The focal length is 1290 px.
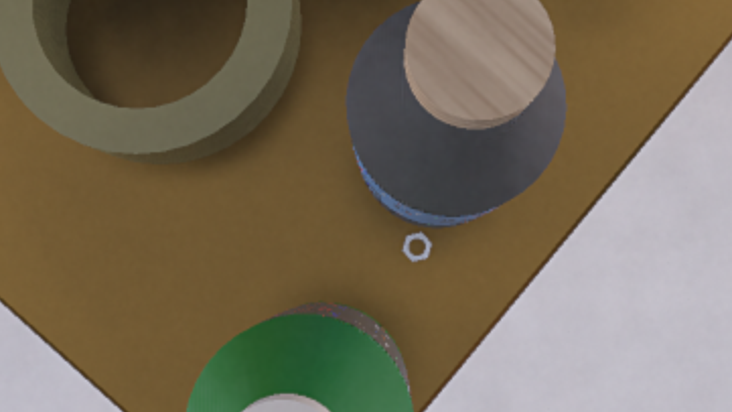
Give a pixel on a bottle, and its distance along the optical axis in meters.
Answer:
(471,86), 0.257 meters

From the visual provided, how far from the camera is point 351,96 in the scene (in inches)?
13.61

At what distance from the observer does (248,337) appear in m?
0.347

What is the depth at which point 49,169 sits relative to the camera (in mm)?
490

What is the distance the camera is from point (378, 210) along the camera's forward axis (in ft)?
1.599
